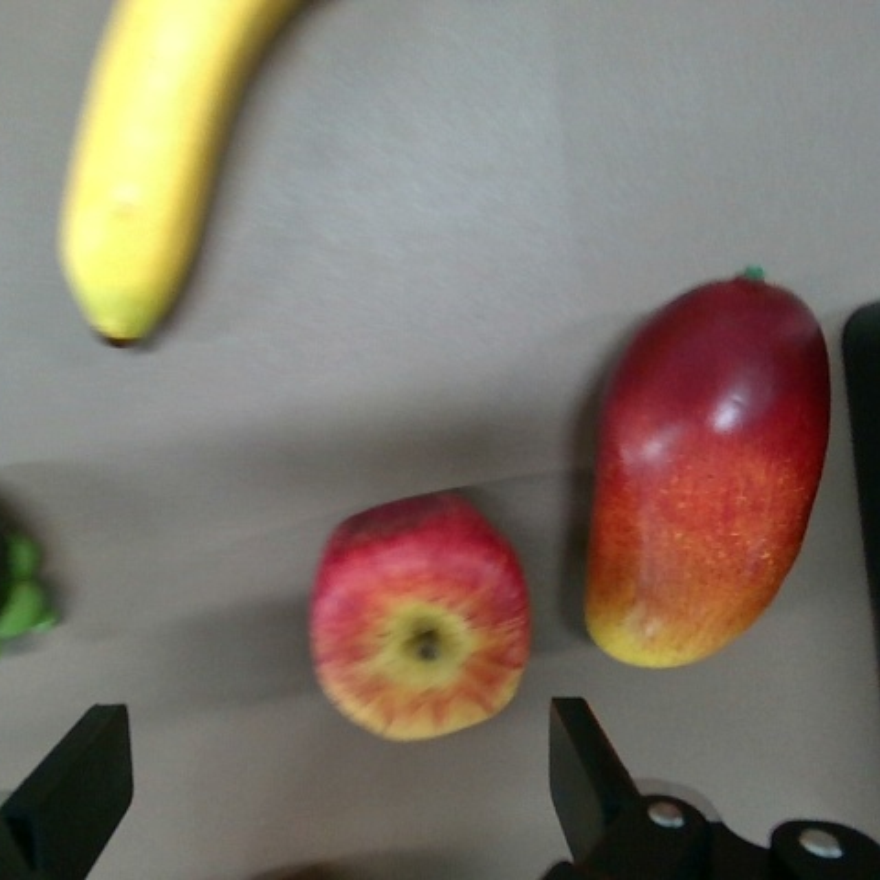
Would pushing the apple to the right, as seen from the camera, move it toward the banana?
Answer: No
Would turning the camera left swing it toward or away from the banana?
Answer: Toward
